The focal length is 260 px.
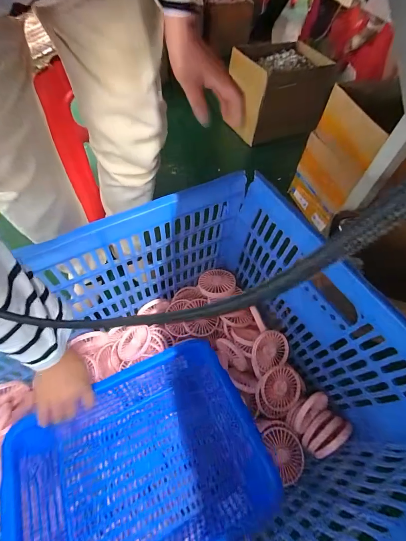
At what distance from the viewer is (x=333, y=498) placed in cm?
35.3

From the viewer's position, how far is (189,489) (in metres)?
0.455

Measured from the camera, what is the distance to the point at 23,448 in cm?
42.1

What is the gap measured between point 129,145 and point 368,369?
20.75 inches

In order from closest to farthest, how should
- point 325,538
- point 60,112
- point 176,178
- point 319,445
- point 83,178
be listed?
point 325,538
point 319,445
point 60,112
point 83,178
point 176,178

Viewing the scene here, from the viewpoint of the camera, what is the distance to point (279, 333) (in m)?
0.554

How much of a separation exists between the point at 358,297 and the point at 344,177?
0.520m

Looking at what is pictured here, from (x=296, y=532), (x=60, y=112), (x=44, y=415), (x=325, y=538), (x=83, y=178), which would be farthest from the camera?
(x=83, y=178)

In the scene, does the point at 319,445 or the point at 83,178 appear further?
the point at 83,178

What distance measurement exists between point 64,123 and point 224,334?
597 millimetres

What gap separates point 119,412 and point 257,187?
519mm

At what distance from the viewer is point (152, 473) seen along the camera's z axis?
0.481 metres

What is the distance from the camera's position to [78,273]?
0.403 meters

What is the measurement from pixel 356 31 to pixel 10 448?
2.166m

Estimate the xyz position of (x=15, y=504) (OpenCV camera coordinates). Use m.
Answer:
(-0.272, 0.340, 0.376)

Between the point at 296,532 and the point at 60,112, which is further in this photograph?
the point at 60,112

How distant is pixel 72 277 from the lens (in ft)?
1.317

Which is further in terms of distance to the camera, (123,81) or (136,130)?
(136,130)

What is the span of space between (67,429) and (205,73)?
24.85 inches

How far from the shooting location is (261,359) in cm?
54.8

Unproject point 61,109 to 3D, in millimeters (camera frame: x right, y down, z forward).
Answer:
(-303, -346, 556)

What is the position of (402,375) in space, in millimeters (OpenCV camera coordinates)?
(269, 141, 350)

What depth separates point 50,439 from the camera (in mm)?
457
